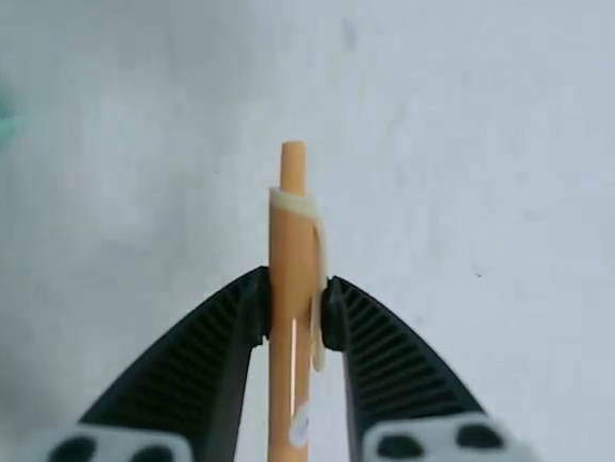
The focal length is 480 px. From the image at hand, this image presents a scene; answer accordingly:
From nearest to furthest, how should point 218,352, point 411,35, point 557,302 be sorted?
point 218,352 < point 411,35 < point 557,302

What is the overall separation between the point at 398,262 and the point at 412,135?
2.51 inches

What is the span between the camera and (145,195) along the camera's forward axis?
0.216 m

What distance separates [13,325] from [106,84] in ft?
0.442

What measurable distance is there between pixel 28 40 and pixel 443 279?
208 mm

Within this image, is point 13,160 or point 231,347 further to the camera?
point 13,160

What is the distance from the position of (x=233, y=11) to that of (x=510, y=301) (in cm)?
19.0

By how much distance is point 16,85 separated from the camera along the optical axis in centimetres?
19.5

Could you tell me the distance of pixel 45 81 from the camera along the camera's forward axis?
19.4 cm

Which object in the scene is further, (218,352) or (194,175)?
(194,175)

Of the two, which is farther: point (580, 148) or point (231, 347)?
point (580, 148)

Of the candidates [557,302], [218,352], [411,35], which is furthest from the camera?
[557,302]

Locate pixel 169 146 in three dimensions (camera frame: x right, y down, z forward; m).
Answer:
(-0.059, -0.036, 0.207)

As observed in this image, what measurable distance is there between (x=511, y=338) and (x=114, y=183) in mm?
214

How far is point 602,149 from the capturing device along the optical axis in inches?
8.42

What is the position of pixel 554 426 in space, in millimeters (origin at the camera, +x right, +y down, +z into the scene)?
(146, 115, 286)

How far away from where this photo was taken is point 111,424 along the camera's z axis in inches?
3.32

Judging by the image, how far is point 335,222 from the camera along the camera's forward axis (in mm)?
227

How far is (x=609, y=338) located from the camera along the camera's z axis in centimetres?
26.1

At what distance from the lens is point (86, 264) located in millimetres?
231

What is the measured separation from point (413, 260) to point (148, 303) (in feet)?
0.434

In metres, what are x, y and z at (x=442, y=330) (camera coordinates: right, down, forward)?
(0.072, 0.053, 0.257)

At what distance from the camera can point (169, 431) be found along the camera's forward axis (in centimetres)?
8.3
